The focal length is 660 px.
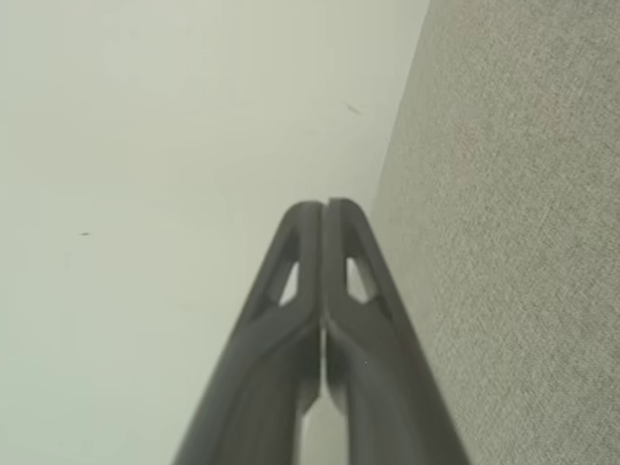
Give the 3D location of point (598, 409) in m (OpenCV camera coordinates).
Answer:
(0.093, 0.057, 0.207)

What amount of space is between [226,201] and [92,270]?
167 mm

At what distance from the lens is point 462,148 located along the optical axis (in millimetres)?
337

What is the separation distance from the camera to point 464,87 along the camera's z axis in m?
0.352

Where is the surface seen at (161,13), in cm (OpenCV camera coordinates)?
(-13.6, -20.0, 59.5)

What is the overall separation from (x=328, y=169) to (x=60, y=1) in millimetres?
293

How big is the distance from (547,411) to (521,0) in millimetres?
189

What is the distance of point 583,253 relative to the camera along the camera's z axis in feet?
0.739

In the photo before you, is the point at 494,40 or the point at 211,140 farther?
the point at 211,140

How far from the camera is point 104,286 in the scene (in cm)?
72.6

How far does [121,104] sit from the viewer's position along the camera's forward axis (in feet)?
2.075

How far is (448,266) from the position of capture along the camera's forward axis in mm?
329

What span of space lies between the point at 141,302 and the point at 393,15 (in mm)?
409

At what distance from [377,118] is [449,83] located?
0.271m

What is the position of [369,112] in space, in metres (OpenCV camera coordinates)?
(0.058, -0.120, 0.641)

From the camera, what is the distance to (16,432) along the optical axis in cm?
81.5

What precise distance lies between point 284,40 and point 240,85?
0.061m

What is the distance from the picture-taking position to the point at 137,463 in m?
0.844

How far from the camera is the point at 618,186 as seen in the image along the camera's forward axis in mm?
212
